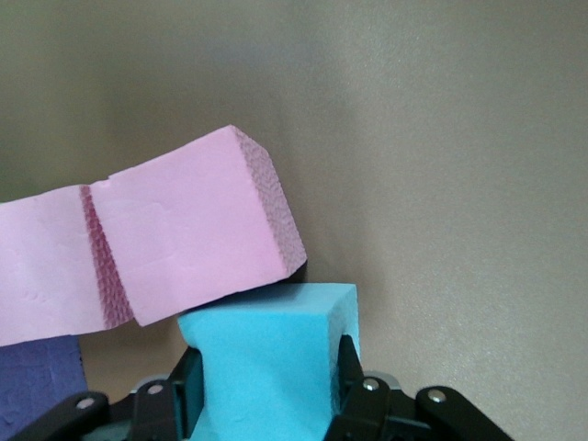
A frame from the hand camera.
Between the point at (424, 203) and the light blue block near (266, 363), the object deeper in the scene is the point at (424, 203).
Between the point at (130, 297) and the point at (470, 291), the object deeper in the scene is the point at (470, 291).
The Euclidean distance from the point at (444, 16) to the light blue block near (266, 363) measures 180 millimetres.
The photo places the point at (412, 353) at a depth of 178 millimetres.
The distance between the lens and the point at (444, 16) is 174 millimetres.
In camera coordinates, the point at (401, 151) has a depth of 178 millimetres.
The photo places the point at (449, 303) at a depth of 175 millimetres.
